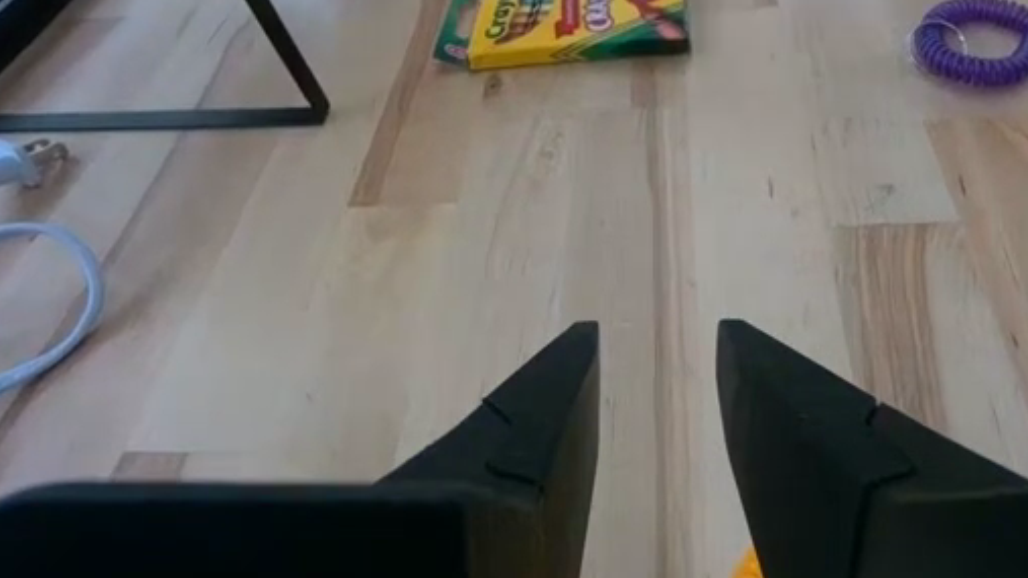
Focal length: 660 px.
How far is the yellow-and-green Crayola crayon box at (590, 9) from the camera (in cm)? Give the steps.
True size ≈ 11.4 cm
Edge pixels: (444, 21), (684, 2)
Size in the image = √((684 - 444)² + (21 - 2)²) = 241 px
Depth = focal length · true size / size in the image = 660 · 11.4 / 241 = 31.2 cm
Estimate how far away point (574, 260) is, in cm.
22.4
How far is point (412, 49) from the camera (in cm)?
31.4
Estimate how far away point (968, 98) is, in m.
0.250
